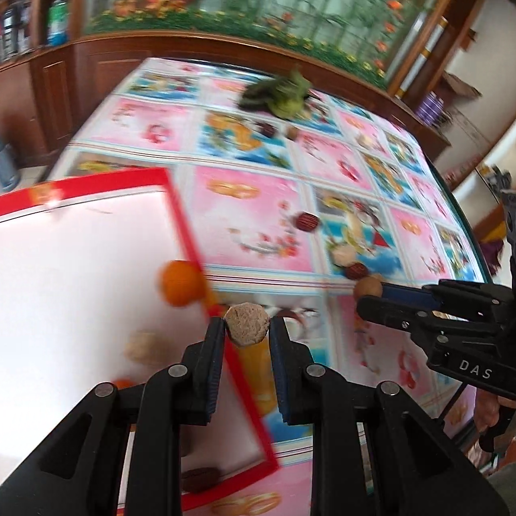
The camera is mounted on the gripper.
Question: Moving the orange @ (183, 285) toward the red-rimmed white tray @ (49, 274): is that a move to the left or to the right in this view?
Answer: left

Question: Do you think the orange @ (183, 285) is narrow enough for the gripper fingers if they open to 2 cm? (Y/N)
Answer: N

